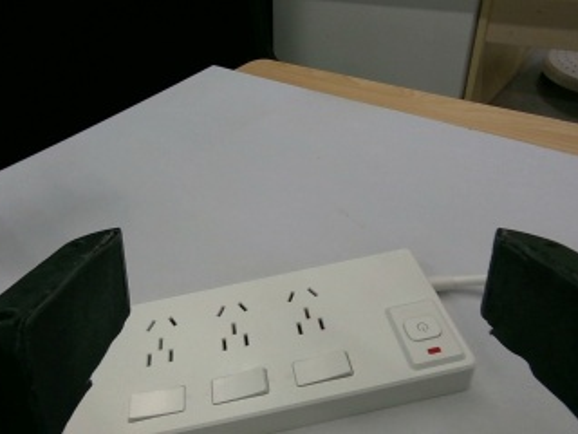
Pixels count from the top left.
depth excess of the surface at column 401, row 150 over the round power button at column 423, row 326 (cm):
17
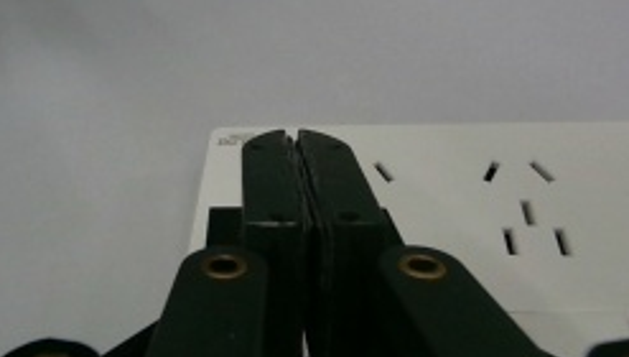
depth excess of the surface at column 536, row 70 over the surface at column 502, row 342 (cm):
17
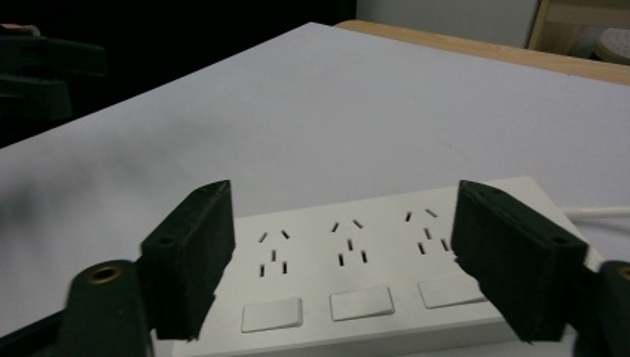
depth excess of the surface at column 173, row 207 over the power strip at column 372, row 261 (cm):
9
